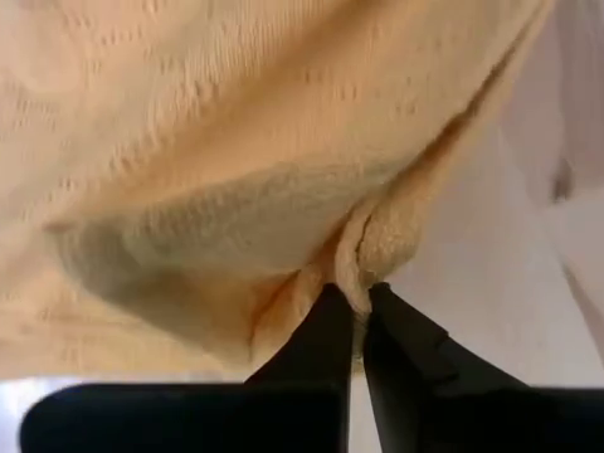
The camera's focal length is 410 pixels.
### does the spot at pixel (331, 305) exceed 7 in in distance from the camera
no

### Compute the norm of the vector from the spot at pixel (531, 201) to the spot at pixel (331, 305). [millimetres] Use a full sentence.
Measured in 3D, the distance from the spot at pixel (531, 201) to the spot at pixel (331, 305) is 100 mm.

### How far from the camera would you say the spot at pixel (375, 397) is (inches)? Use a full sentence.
Looking through the camera, the spot at pixel (375, 397) is about 3.3 in away.

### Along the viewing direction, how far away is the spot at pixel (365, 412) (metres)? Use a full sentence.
Looking through the camera, the spot at pixel (365, 412) is about 0.169 m away.

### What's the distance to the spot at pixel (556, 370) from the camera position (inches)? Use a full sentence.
The spot at pixel (556, 370) lies at roughly 5.6 in from the camera.

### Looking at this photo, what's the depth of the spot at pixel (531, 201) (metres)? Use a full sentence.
In camera coordinates, the spot at pixel (531, 201) has a depth of 0.144 m.

